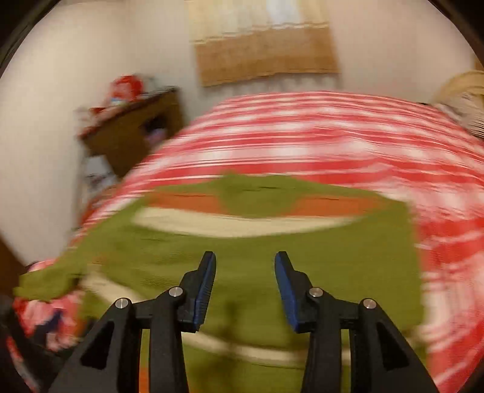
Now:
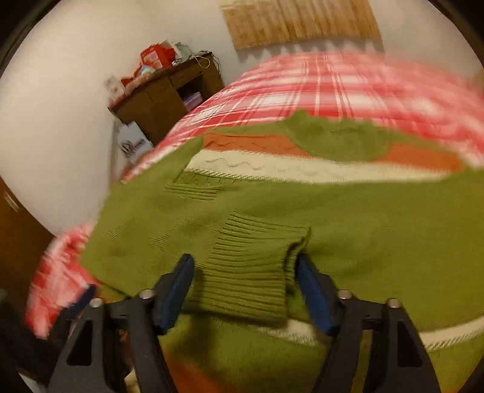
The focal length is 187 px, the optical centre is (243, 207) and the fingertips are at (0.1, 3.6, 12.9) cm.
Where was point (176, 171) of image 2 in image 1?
[127, 225]
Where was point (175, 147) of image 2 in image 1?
[128, 200]
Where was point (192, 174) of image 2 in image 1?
[139, 228]
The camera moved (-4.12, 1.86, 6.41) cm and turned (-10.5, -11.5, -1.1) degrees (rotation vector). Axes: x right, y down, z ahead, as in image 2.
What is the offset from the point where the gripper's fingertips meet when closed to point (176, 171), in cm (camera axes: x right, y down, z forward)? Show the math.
In image 1: (127, 225)
Lens distortion: too large to triangulate
Depth by eye ≈ 21.9 cm
Right of the camera ≈ -8.4 cm
Down from the camera ≈ -4.5 cm
From the fingertips = (right, down, depth) − fingertips = (-8.4, -4.5, 21.9) − (0.1, 3.6, 12.9) = (-8.5, -8.1, 9.0) cm
Is that point where the fingertips would close? no
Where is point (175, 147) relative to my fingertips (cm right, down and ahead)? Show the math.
In image 1: (128, 200)
Lens distortion: too large to triangulate
Depth by eye ≈ 30.3 cm
Right of the camera ≈ -12.0 cm
Down from the camera ≈ -10.7 cm
From the fingertips = (right, down, depth) − fingertips = (-12.0, -10.7, 30.3) − (0.1, 3.6, 12.9) = (-12.1, -14.3, 17.4) cm
Is that point where the fingertips would close? no
